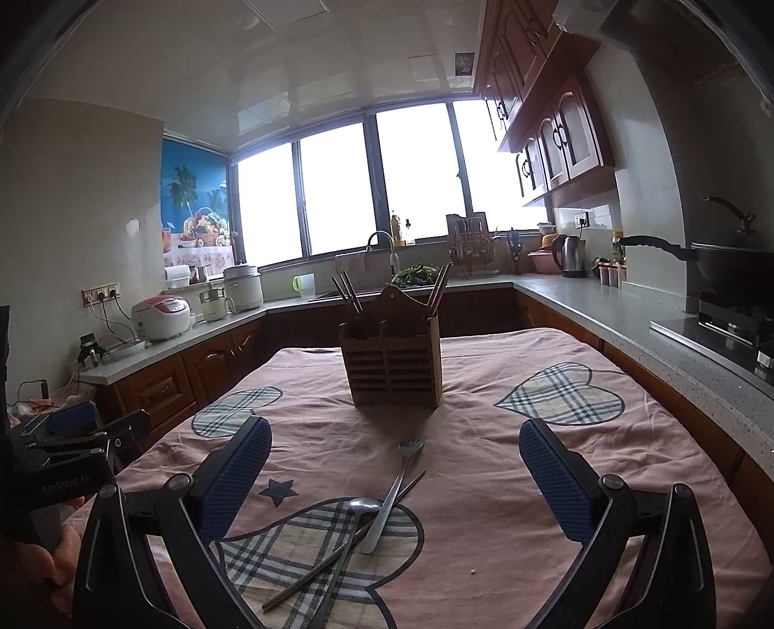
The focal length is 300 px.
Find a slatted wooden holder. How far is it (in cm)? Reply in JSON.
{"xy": [391, 348], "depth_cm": 43.9}
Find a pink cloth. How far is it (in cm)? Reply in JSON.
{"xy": [484, 516], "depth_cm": 22.0}
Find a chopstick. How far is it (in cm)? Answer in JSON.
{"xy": [332, 558], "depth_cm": 19.4}
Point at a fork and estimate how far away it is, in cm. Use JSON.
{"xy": [409, 448], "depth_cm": 33.4}
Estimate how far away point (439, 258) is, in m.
1.96
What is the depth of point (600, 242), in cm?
126.4
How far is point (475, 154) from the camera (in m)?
1.94
